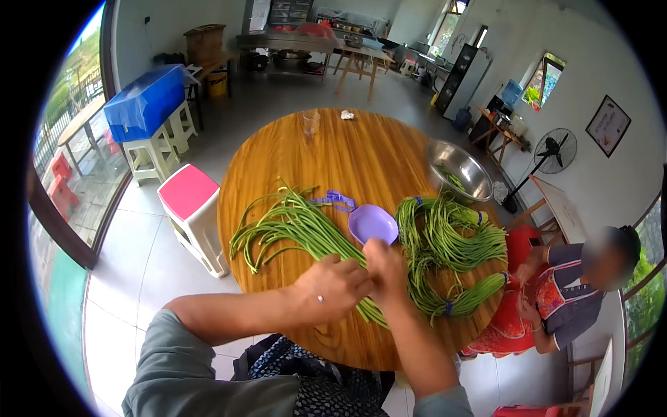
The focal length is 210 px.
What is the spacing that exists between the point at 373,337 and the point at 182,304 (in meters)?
0.378

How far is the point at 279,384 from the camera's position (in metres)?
0.229

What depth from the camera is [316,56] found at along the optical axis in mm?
2968

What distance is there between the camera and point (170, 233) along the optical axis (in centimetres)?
100.9

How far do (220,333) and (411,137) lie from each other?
108.3 cm

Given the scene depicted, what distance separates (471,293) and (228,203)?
0.718 meters

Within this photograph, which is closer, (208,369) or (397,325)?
(208,369)

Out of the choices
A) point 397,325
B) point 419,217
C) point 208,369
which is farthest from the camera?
point 419,217

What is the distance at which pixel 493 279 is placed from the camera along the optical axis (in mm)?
543

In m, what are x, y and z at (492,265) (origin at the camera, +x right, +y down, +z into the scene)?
(0.507, 0.194, 0.646)

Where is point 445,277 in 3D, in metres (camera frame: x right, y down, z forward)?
(0.264, 0.185, 0.554)

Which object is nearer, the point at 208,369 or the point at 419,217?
the point at 208,369

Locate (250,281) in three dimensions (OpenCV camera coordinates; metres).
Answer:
(-0.226, 0.151, 0.416)

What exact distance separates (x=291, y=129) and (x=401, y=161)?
1.510 ft

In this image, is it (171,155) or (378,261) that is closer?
(378,261)

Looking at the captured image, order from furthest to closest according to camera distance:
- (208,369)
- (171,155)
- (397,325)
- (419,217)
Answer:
(171,155)
(419,217)
(397,325)
(208,369)

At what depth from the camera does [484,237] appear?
0.665 metres

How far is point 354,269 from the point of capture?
29.4 centimetres

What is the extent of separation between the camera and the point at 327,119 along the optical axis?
88.5 centimetres

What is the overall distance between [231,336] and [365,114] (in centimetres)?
105.3

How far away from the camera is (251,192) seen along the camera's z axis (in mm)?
556

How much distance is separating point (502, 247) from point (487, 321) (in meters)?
0.330

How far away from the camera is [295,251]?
49.3 cm
